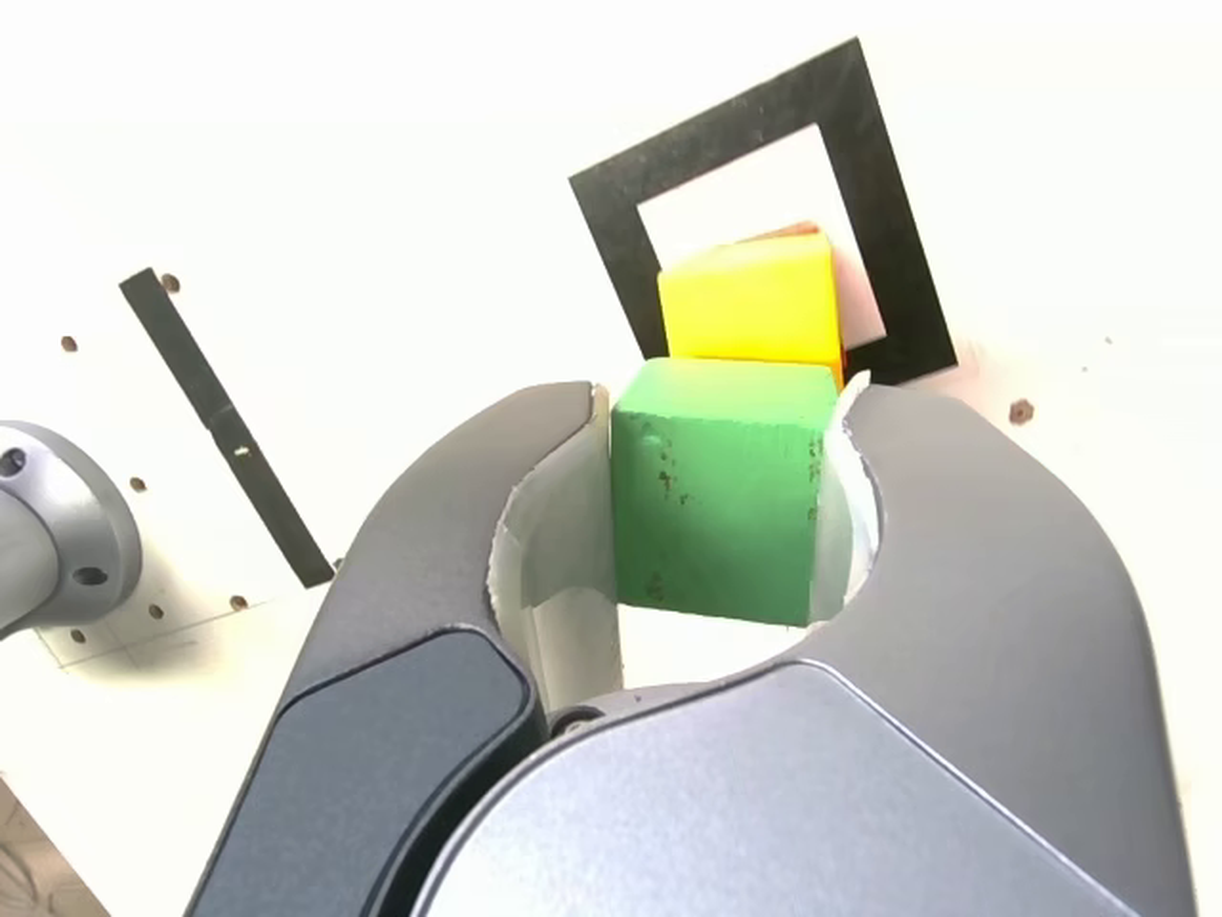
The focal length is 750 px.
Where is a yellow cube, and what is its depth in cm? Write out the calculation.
Location: (755, 304)
Edge pixels: (664, 320), (837, 305)
Apparent size = √((837 − 664)² + (320 − 305)²) = 174 px
Physical size ≈ 4.0 cm
Depth = focal length × physical size ÷ apparent size = 750 × 4.0 ÷ 174 = 17.2 cm
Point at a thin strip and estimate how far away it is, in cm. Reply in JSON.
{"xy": [220, 423], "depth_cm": 31.7}
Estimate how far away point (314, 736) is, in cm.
6.6
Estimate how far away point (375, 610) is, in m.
0.078
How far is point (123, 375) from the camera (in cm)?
31.8
